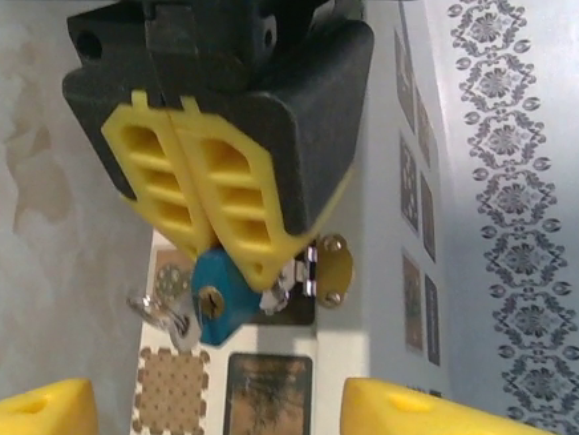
Question: Which way do you tap the hasp, right or left in this view, to open the gap between it and the padlock?
Answer: right

Question: After mirroring the image horizontally, which of the two has the smaller x coordinate, the padlock or the hasp?
Answer: the hasp

